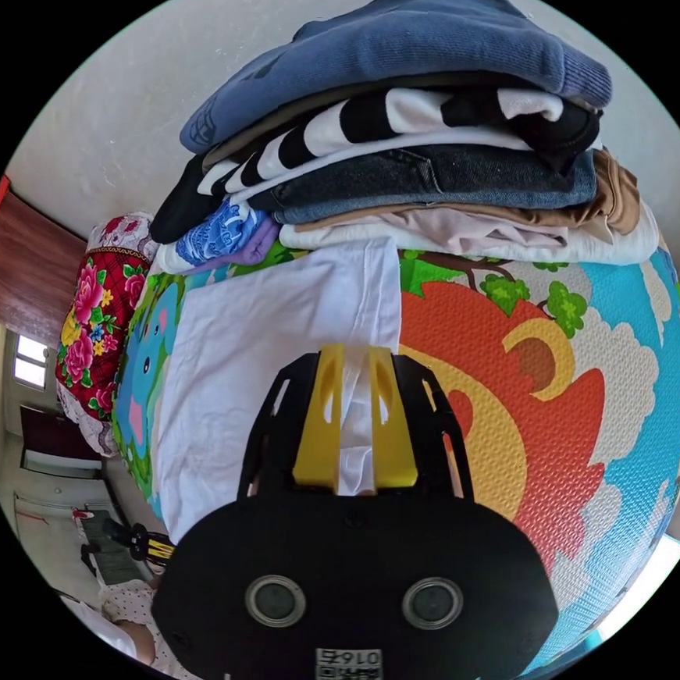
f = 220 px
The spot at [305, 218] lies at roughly 33.6 centimetres from the camera.
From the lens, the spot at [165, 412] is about 40.7 centimetres away.
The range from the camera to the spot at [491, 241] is 20.5 centimetres.
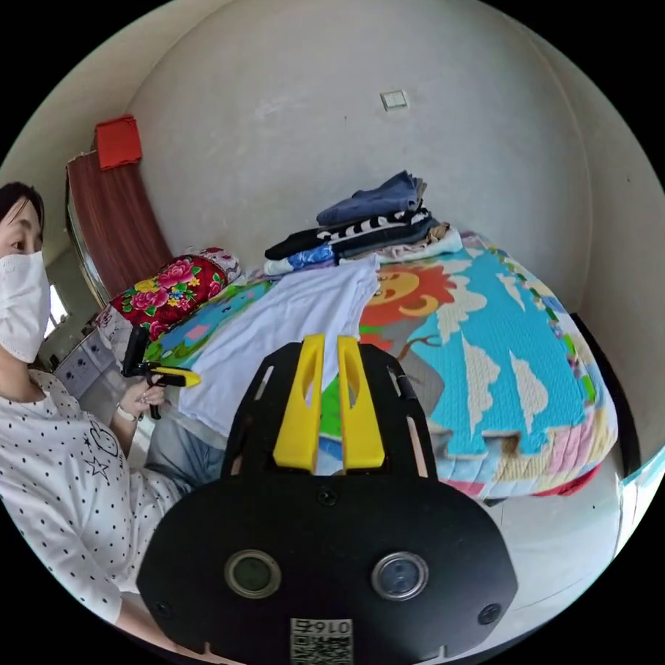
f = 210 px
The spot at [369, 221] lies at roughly 89.9 centimetres from the camera.
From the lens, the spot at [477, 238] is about 96.8 centimetres away.
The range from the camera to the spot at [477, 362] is 35.3 centimetres.
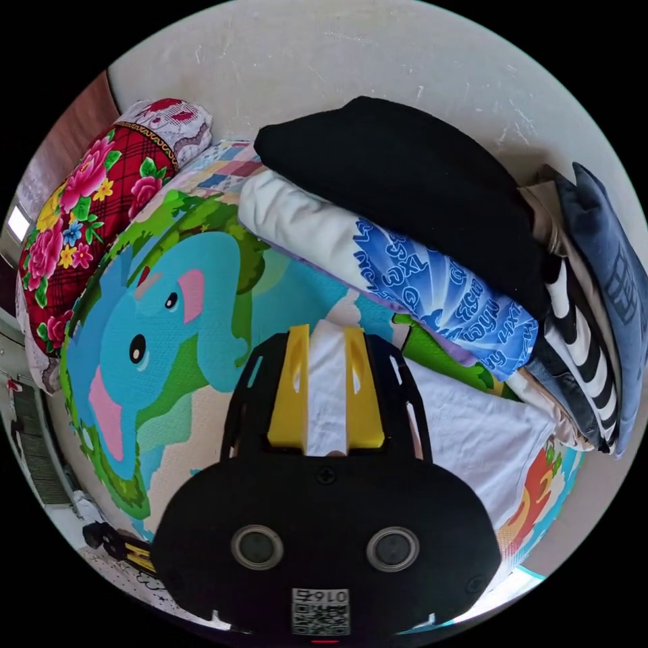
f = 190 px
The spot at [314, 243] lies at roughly 24.8 centimetres from the camera.
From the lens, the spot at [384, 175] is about 17.8 centimetres away.
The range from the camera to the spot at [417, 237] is 19.2 centimetres.
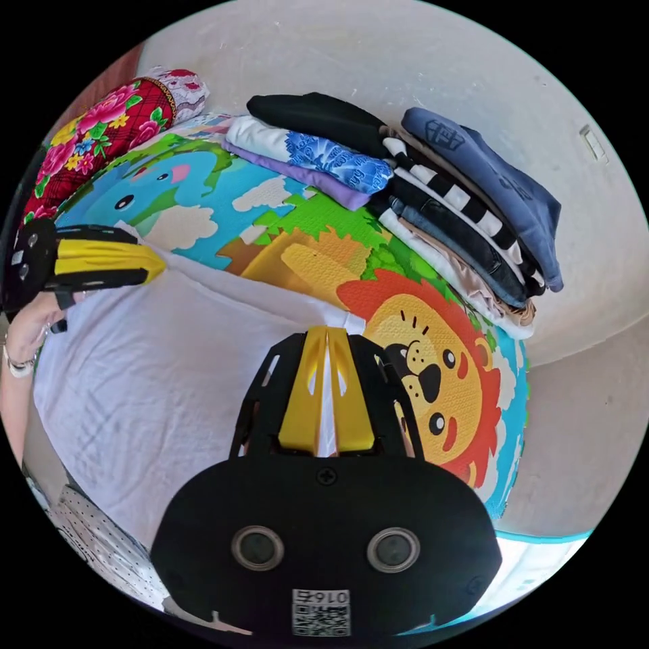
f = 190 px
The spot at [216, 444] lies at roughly 17.8 centimetres from the camera.
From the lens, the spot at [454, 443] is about 28.7 centimetres away.
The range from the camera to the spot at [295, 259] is 32.9 centimetres.
